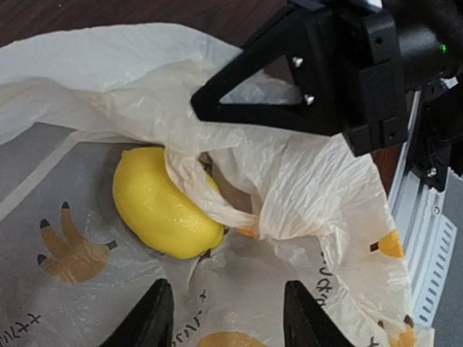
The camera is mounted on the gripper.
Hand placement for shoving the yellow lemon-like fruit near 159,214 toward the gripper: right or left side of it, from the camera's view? Left
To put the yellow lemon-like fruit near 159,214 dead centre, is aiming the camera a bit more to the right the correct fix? No
